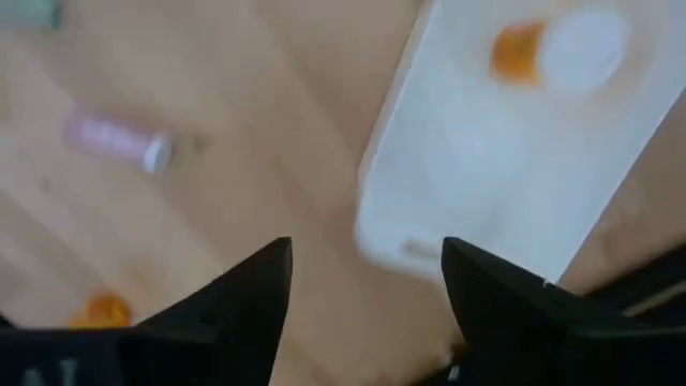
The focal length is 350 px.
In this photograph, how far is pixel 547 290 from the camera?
0.239 ft

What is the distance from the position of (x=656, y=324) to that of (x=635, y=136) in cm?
18.6

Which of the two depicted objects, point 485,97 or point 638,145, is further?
point 638,145

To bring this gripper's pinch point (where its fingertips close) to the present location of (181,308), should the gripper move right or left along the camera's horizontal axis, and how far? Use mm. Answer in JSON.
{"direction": "left", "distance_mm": 39}

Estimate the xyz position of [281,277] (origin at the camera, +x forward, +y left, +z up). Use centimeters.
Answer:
(8.6, 1.5, -2.1)

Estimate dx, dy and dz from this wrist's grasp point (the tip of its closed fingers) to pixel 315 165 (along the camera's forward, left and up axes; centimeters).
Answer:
(16.1, 3.2, 4.0)

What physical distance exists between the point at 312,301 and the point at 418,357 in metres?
0.13

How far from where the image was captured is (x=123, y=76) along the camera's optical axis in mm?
240

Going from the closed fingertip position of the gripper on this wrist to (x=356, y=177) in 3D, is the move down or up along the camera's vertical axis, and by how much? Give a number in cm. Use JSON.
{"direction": "up", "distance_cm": 3.1}

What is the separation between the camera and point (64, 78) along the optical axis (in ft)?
0.78

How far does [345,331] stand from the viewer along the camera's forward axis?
33.1 centimetres

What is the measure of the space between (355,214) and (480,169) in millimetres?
107

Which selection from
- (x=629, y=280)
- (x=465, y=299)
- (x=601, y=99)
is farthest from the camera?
(x=629, y=280)

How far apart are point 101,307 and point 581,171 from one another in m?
0.42

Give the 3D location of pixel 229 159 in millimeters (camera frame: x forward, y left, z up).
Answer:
(265, 86, 26)

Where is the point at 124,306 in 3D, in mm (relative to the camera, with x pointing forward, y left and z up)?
(303, 192, -99)

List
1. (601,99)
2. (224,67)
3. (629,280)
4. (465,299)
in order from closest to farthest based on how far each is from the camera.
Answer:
(465,299) < (224,67) < (601,99) < (629,280)

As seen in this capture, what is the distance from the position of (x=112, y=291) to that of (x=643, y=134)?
1.520ft

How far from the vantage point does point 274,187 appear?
0.901ft

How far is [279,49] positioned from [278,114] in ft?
0.14

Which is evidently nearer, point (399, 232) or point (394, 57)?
point (394, 57)

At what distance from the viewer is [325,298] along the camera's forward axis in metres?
0.32

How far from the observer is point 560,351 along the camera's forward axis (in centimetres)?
6.2

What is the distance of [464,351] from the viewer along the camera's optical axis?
13.68 inches

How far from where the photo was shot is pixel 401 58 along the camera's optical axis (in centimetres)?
24.6

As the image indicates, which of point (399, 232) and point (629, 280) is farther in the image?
point (629, 280)

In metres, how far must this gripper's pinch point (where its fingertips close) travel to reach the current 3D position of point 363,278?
0.21
